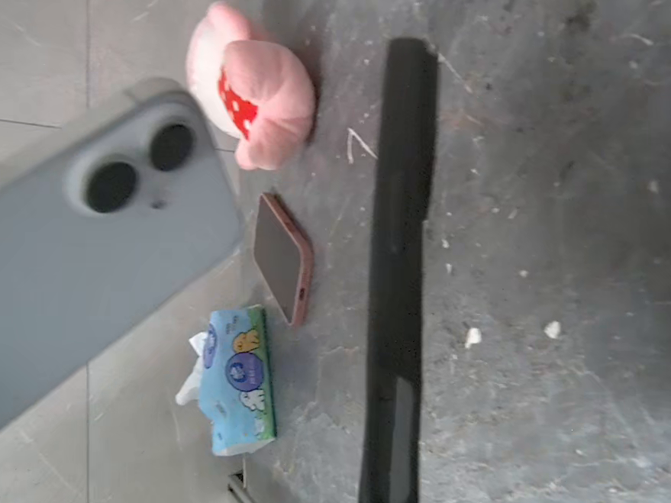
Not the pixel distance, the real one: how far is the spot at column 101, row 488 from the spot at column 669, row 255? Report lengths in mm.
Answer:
711 mm
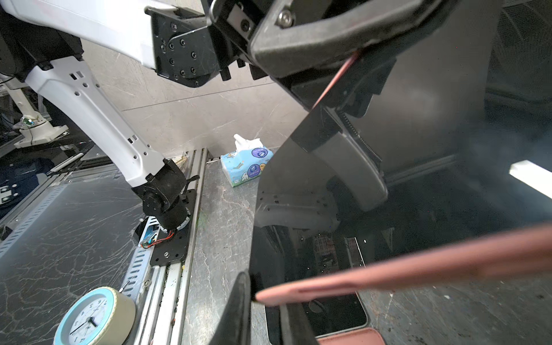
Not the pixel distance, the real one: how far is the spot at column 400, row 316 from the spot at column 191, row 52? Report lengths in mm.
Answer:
416 mm
